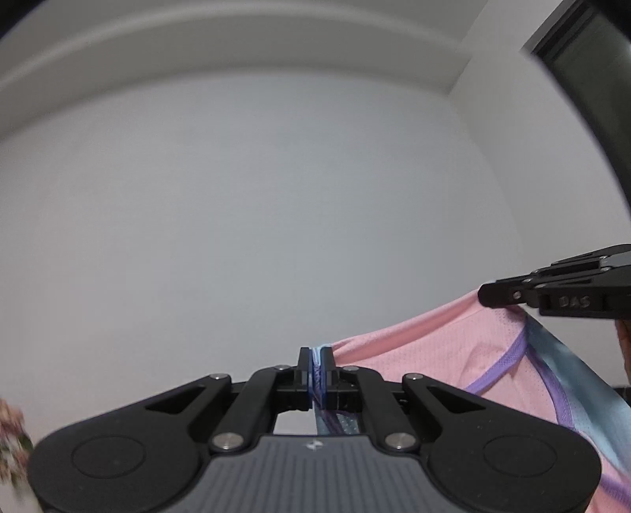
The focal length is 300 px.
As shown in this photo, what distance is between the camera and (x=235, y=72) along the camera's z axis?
1086 mm

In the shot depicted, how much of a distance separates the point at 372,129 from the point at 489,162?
0.631 meters

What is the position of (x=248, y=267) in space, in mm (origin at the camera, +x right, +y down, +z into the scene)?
(-197, -49, 842)

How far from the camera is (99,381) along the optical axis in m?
0.666

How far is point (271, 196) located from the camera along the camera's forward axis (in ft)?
3.013

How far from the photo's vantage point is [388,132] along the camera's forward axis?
43.29 inches

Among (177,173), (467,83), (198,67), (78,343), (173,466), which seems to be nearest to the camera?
(173,466)

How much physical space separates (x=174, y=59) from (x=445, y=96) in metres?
1.446

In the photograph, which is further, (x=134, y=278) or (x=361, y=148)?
(x=361, y=148)

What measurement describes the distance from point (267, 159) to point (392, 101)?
732 millimetres

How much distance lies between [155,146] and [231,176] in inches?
14.45

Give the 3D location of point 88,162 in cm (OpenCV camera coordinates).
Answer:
(-92.8, -49.8, 84.7)

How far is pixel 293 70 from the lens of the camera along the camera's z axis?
1.143 m

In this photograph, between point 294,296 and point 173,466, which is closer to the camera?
point 173,466

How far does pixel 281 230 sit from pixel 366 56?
1028 mm

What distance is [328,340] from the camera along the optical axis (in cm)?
81.8

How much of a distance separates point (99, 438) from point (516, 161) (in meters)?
1.497

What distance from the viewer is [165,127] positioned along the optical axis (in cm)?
94.0

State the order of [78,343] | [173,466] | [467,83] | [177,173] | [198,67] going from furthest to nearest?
[467,83]
[198,67]
[177,173]
[78,343]
[173,466]

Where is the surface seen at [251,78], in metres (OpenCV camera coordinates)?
(-0.300, -0.951, 1.083)

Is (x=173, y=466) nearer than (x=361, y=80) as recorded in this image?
Yes

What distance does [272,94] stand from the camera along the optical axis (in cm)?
106.5

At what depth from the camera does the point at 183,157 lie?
2.992 ft
